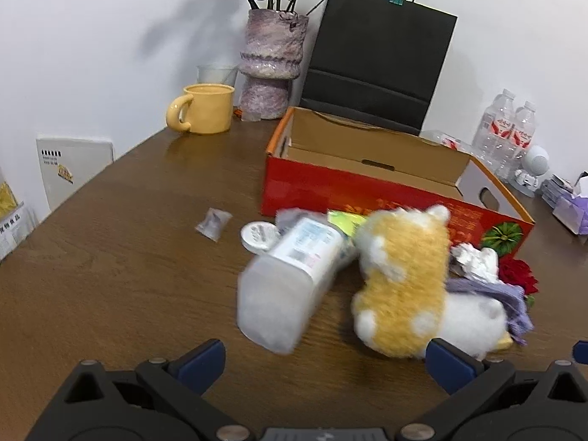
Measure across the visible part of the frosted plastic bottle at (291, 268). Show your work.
Actual size ≈ 9.6 cm
Opposite edges: (251, 340), (318, 221)
Apparent size = sqrt((318 - 251)^2 + (340 - 221)^2) = 137 px
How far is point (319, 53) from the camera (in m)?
0.512
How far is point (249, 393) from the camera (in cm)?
18.4
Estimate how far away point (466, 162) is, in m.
0.511
